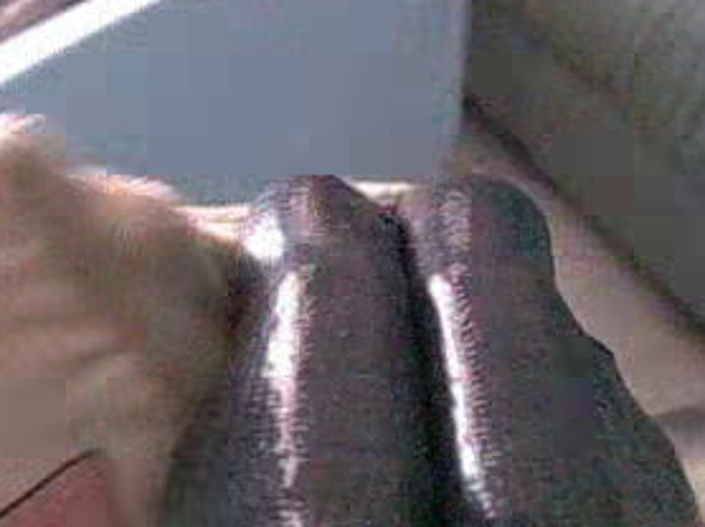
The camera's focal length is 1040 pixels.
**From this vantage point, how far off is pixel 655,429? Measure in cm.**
I'd estimate 7cm.

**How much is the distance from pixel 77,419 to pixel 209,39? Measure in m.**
Estimated: 0.39m.

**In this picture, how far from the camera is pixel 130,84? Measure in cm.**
I'd say 42cm.

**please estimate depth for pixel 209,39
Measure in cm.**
Somewhere near 44cm.

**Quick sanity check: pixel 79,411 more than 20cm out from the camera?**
No.

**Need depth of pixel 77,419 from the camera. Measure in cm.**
I'd estimate 8cm.

